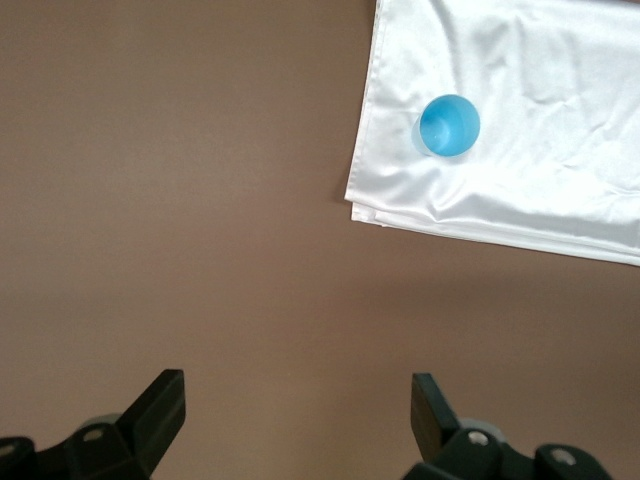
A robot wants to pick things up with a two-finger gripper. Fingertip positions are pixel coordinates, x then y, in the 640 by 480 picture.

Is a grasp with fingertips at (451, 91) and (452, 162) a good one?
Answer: Yes

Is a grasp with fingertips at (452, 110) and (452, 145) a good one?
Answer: No

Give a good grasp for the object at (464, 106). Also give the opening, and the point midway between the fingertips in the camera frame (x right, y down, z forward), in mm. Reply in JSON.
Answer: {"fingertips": [[457, 163], [461, 92]], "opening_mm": 90, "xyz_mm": [176, -149, 498]}

